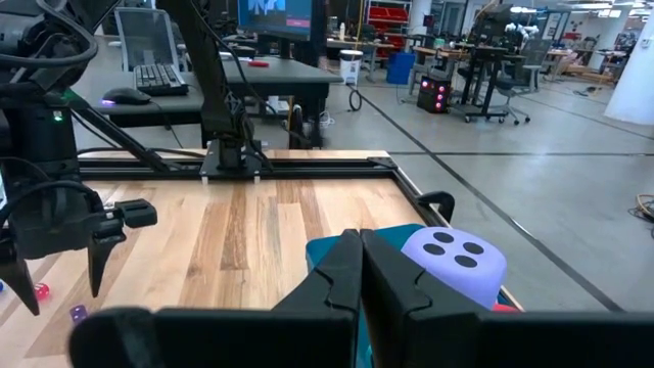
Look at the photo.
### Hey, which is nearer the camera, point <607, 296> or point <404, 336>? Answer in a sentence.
That would be point <404, 336>.

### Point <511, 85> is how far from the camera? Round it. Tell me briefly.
Roughly 4.4 m from the viewpoint.

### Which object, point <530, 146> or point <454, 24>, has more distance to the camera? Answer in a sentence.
Point <454, 24> is further away.

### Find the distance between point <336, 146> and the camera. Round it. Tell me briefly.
Roughly 3.3 m from the viewpoint.

